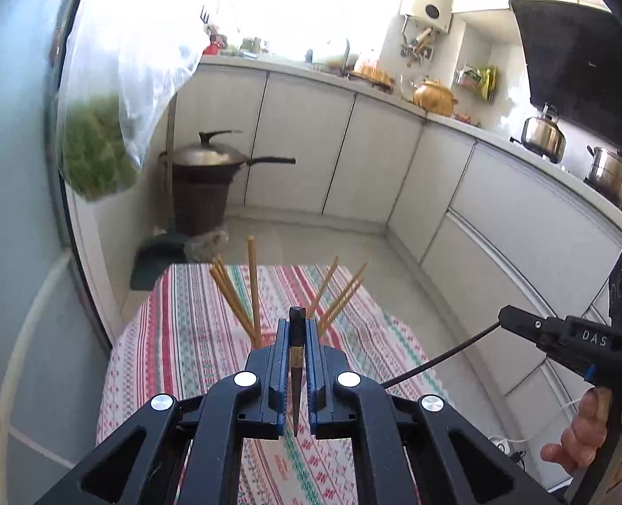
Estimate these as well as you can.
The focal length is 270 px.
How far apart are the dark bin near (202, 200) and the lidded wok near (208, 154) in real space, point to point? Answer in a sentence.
distance from the dark bin near (202, 200) to the lidded wok near (208, 154) is roughly 17.5 cm
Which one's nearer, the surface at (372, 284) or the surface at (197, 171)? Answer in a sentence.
Weighing the surface at (372, 284) against the surface at (197, 171) for camera distance, the nearer is the surface at (197, 171).
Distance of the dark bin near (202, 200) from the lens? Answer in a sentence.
Relative to the camera, the dark bin near (202, 200) sits at a depth of 92.6 cm.
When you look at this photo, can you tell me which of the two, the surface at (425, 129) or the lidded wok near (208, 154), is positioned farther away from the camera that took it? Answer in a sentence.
Comparing the surface at (425, 129) with the lidded wok near (208, 154), the object at greater depth is the surface at (425, 129).
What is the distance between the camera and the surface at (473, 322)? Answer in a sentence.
From the viewpoint of this photo, the surface at (473, 322) is 86.5 cm away.
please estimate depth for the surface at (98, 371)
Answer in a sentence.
The camera is separated from the surface at (98, 371) by 33.5 cm.
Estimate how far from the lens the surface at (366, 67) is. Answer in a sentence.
The surface at (366, 67) is at a depth of 119.2 cm.
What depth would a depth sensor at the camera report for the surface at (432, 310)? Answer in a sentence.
In this image, the depth of the surface at (432, 310) is roughly 109.0 cm.
